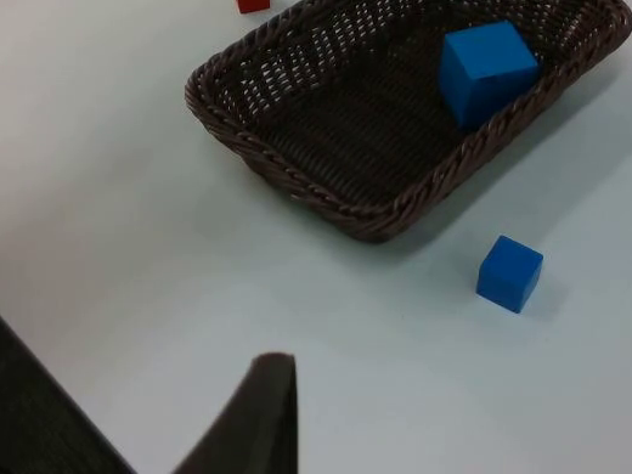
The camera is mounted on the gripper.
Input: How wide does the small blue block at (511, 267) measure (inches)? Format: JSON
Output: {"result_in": 1.3}
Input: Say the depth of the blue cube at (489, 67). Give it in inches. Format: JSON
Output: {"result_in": 20.2}
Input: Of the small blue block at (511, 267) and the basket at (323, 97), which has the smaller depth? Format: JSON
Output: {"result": "small blue block"}
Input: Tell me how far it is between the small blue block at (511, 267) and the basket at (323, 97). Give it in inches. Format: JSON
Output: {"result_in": 8.4}
